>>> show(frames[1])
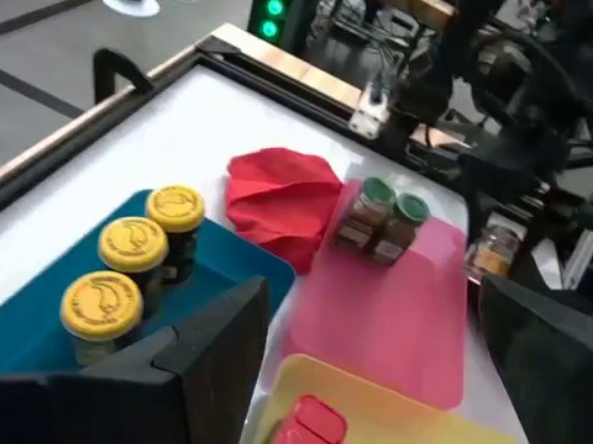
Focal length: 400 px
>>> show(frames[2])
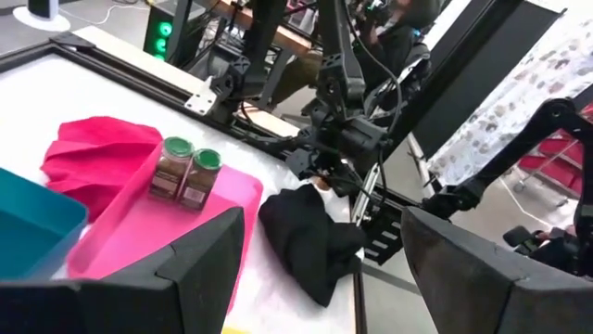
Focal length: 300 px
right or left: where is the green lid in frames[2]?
Left
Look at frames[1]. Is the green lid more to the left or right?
Right
